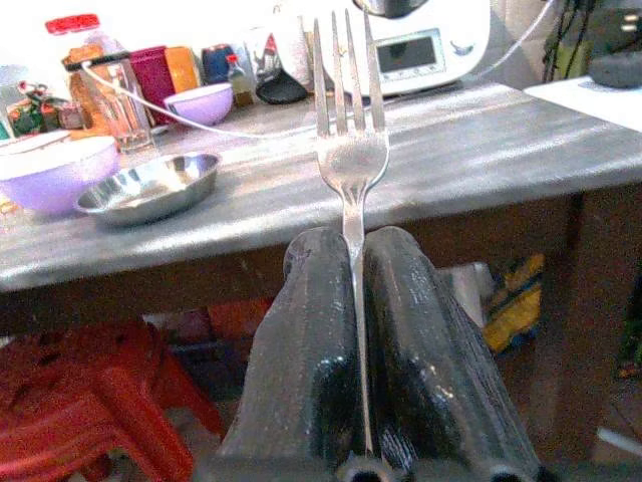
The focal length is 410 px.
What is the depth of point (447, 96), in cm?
62.1
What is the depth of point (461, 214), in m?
0.336
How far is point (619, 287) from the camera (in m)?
0.395
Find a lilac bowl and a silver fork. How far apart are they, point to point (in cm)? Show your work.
Lilac bowl: at (206, 104), depth ≈ 76.3 cm
Silver fork: at (353, 156), depth ≈ 12.4 cm
Difference across the image ≈ 31.7 cm
Depth difference = 76.3 − 12.4 = 63.9 cm
Total distance = √(difference across the image² + depth difference²) = √(31.7² + 63.9²) = 71.3 cm
